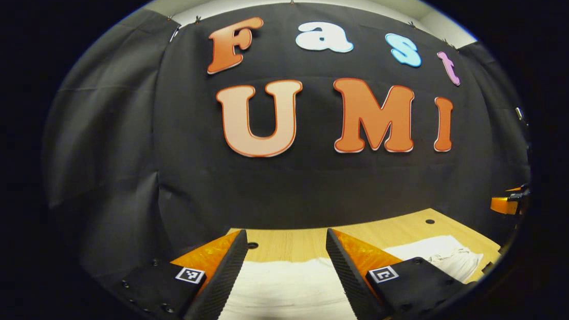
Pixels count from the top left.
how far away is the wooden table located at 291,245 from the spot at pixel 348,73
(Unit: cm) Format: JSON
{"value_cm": 77.5}
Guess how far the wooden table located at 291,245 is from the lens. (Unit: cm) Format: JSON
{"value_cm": 56.4}
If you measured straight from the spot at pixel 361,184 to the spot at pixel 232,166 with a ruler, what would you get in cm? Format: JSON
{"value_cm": 50.1}
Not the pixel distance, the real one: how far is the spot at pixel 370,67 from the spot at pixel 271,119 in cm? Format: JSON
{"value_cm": 47.4}
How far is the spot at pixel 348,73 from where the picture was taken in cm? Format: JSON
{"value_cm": 49.8}
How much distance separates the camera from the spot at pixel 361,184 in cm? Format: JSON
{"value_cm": 57.4}
